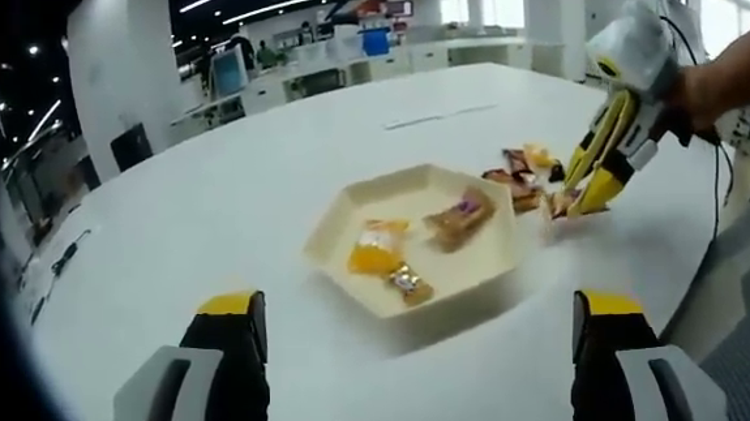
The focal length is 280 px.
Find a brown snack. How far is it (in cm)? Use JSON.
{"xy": [454, 226], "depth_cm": 27.1}
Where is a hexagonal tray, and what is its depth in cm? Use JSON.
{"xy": [411, 193], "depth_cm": 35.6}
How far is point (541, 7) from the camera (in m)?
3.44
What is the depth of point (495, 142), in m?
0.48
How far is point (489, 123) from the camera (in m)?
0.57
